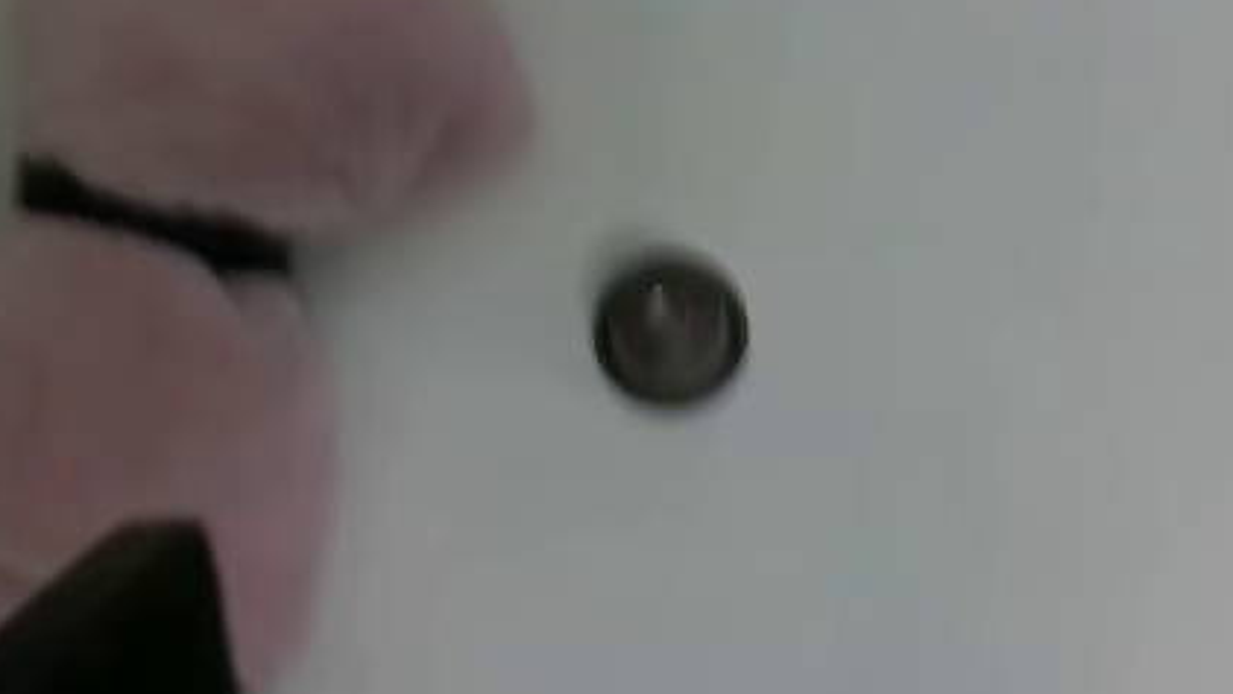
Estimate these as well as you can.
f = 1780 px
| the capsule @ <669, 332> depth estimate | 40.3 cm |
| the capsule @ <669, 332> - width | 3.5 cm |
